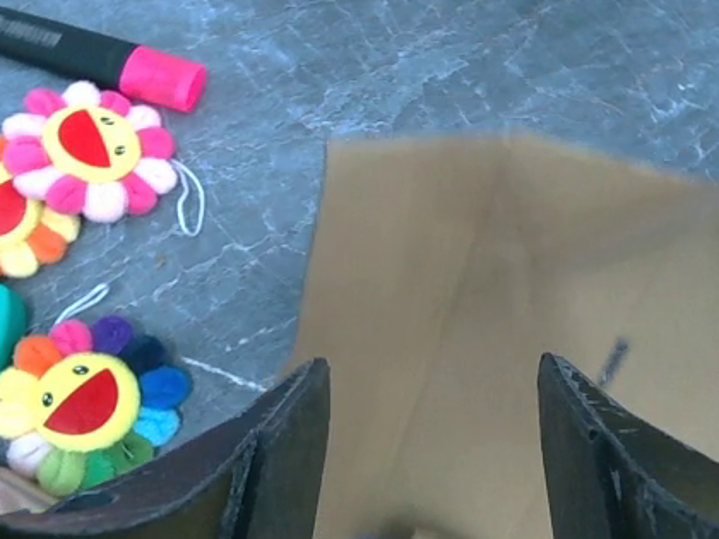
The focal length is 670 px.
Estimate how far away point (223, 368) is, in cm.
29.4
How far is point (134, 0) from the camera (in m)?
0.345
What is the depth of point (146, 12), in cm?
34.4
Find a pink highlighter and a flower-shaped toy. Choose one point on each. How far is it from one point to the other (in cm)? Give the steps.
Pink highlighter: pixel (144, 74), depth ≈ 31.5 cm
Flower-shaped toy: pixel (91, 153), depth ≈ 29.2 cm
Difference across the image ≈ 4.4 cm
Depth difference = 31.5 - 29.2 = 2.3 cm
Straight-line distance = √(difference across the image² + depth difference²) = √(4.4² + 2.3²) = 5.0 cm
